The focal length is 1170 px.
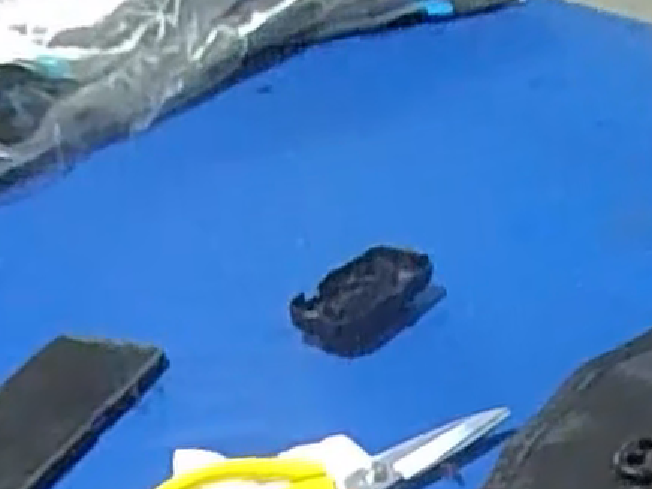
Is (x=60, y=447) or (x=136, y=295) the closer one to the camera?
(x=60, y=447)

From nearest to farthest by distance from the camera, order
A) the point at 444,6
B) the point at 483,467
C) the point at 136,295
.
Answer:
1. the point at 483,467
2. the point at 136,295
3. the point at 444,6

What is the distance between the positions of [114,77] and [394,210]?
34.2cm

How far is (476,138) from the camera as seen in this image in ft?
4.287

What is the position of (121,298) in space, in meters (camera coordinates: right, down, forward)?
(-0.200, 0.054, 1.208)

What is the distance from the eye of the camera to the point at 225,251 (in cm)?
127.6

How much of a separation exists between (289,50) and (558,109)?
1.022 feet

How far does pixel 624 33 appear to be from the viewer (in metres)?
1.338

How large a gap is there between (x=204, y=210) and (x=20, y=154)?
0.265m

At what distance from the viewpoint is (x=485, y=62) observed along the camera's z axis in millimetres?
1337

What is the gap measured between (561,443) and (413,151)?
0.716m

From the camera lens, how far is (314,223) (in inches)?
51.37

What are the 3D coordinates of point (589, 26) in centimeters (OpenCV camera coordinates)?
(31.4, -26.1, 137.4)

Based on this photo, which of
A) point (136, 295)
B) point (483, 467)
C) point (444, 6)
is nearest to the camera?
point (483, 467)

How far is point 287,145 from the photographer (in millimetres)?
1289

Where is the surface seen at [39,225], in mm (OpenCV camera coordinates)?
(-250, -17, 1086)

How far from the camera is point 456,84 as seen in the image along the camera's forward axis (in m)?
1.305

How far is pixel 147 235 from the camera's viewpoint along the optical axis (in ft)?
4.030

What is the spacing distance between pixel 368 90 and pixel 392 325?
0.575m

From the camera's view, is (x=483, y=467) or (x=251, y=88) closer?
(x=483, y=467)

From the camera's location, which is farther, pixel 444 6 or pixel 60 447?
pixel 444 6

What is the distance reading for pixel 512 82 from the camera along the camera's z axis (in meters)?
1.269

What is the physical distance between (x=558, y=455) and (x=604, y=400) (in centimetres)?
6.0
